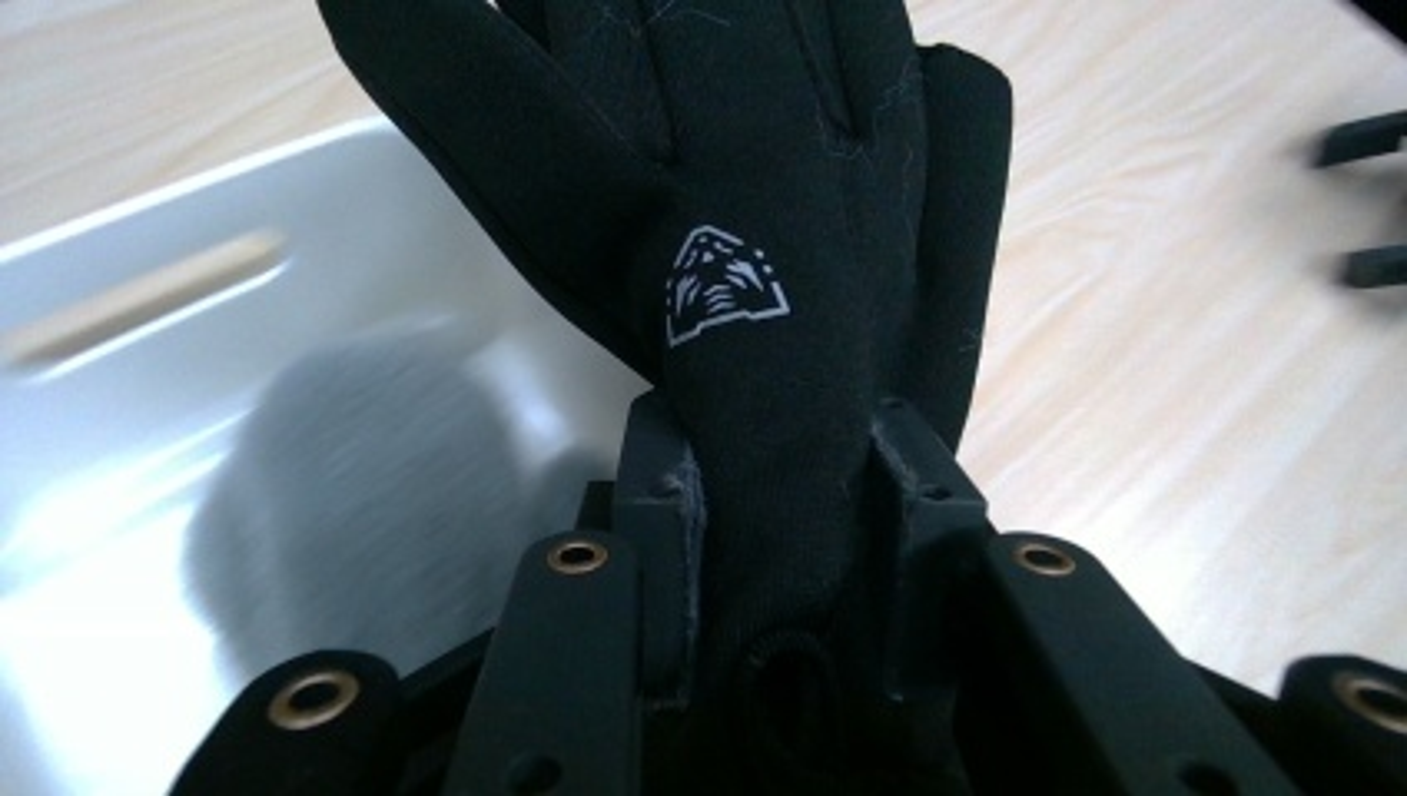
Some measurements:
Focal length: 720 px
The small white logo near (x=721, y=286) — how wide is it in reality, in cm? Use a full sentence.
The breadth of the small white logo near (x=721, y=286) is about 1.4 cm.
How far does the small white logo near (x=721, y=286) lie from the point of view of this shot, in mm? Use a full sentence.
Measured from the camera, the small white logo near (x=721, y=286) is 97 mm away.
